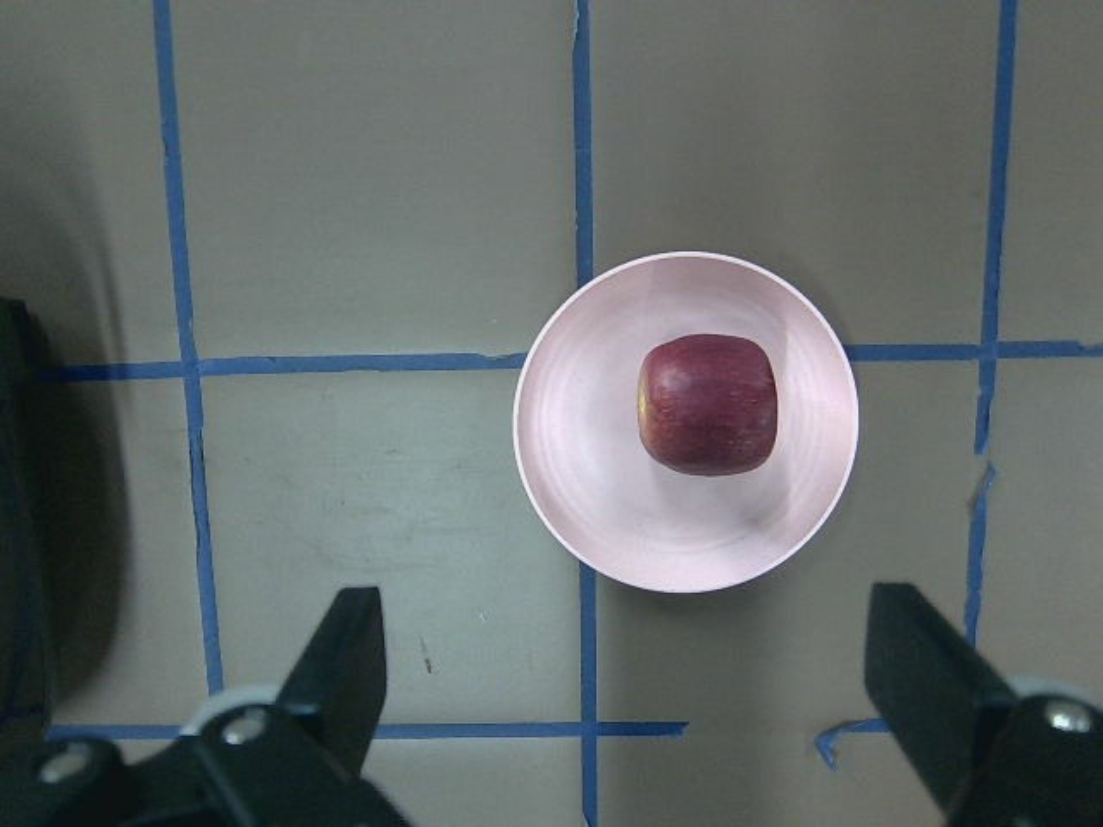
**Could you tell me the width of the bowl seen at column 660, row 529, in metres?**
0.20 metres

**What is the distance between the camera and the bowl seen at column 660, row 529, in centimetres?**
49 centimetres

